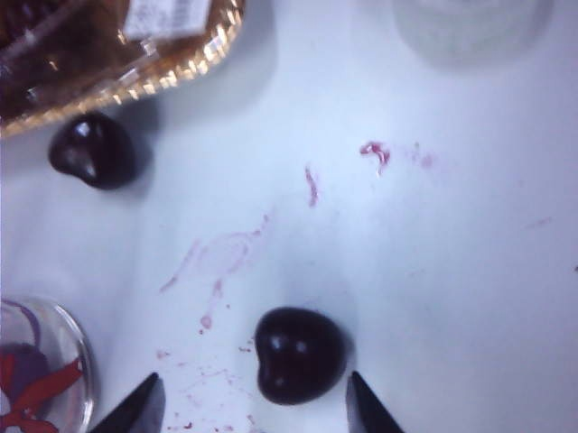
Which sits further from the lens, point [376, 99] or the cherry near [298, 354]?

point [376, 99]

Point [412, 142] is less than 6 cm from camera, true? Return a boolean.

false

Give an estimate of the distance between the cherry near [298, 354] and point [395, 70].

9.8 cm

If I'm looking through this camera, how far away is point [474, 23]?

13.5 cm

How far away from the viewer does point [418, 44] sit?

14.0 cm

How far does point [395, 70] lie from the point of view of this shot?

14.2 cm

